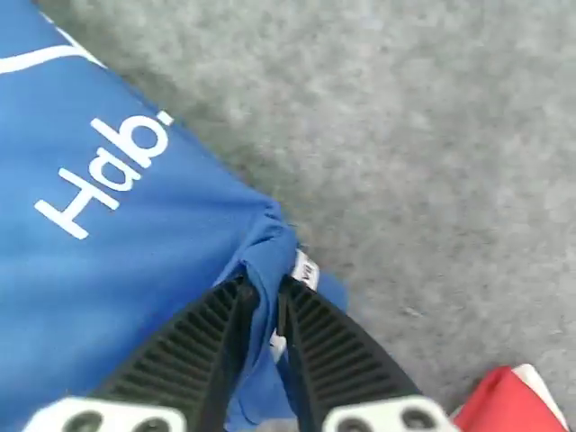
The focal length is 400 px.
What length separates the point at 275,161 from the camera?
164mm

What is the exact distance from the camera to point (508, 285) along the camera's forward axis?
19.9cm

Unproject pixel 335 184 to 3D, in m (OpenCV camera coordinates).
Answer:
(0.016, -0.014, 0.171)

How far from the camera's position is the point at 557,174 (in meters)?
0.194

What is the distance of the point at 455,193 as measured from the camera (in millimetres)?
184

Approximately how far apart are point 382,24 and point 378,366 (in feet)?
0.437

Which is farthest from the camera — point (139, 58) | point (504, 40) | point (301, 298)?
point (504, 40)

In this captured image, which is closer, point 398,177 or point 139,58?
point 139,58

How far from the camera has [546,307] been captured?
20.7cm

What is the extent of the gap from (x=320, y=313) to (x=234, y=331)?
0.024m

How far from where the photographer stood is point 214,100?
154 millimetres

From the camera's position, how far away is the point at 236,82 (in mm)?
155

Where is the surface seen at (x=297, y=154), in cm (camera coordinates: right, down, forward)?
(0.0, -2.5, 16.5)

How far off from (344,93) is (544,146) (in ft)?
0.330

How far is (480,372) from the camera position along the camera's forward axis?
20.5 cm

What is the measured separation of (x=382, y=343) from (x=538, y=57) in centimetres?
14.7

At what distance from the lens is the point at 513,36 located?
0.176m

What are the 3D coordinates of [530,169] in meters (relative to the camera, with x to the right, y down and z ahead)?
(0.109, -0.022, 0.190)

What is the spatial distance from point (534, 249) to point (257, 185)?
13.9 centimetres

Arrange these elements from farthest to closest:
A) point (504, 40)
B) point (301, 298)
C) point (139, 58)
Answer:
point (504, 40) > point (139, 58) > point (301, 298)

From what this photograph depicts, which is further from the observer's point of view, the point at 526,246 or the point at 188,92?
the point at 526,246

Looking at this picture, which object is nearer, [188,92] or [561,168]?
[188,92]

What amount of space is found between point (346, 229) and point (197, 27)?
0.098 m
